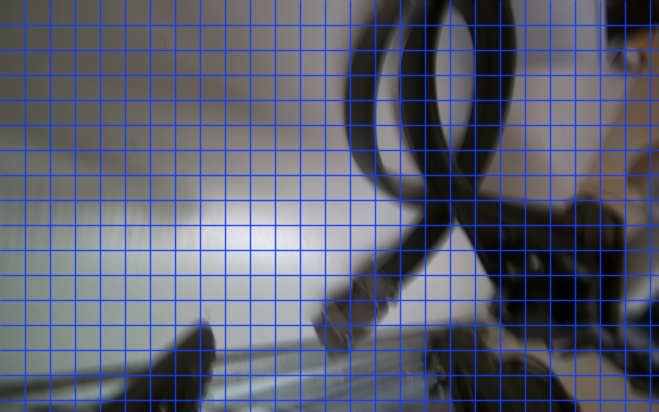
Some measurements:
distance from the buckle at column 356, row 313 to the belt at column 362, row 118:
6.4 inches.
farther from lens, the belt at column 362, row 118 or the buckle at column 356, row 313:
The buckle.
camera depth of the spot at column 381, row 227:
9.0 inches.
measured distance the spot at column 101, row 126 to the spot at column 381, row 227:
8.2 inches.
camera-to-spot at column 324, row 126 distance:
6.6 inches.
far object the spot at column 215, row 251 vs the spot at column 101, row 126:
The spot at column 215, row 251.
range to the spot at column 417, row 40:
6.6 inches.
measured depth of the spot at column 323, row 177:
7.1 inches.
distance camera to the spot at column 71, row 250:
4.7 inches.
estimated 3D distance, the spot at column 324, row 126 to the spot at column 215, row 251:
4.4 inches.
